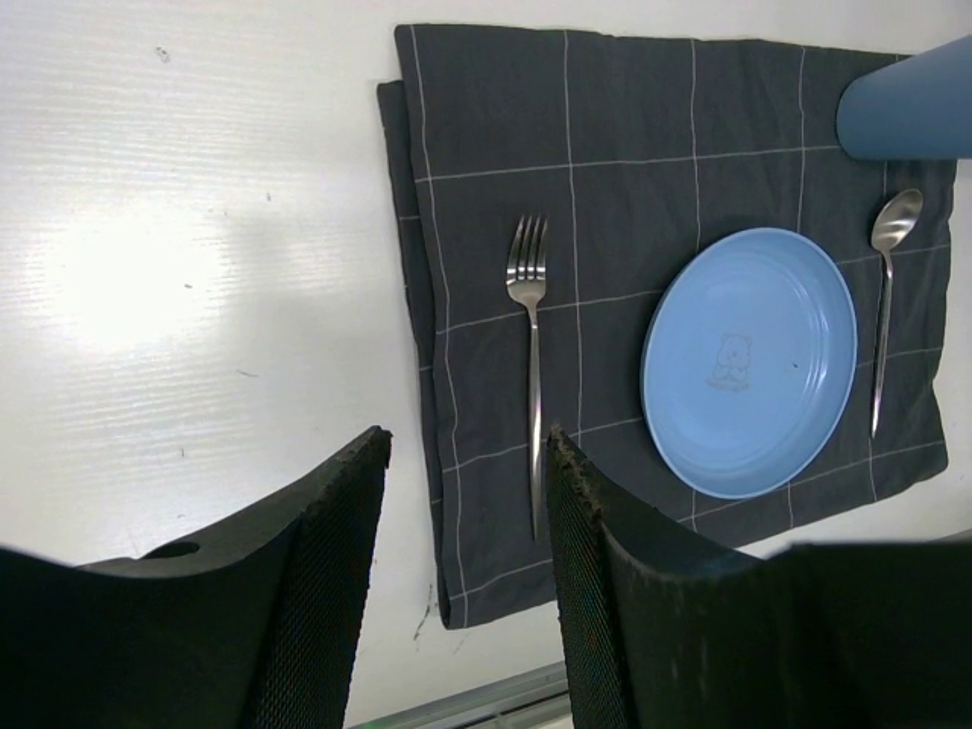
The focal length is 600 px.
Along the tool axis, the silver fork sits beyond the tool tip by 21.5 centimetres.
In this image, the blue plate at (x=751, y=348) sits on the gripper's right.
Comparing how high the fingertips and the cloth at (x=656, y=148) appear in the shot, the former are lower.
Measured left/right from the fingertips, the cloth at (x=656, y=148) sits 11.8 centimetres right.
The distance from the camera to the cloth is 39.8 centimetres.
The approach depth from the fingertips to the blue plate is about 22.3 centimetres.
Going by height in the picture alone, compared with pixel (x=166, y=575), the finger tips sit higher.
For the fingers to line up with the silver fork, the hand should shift 3.0 centimetres right.
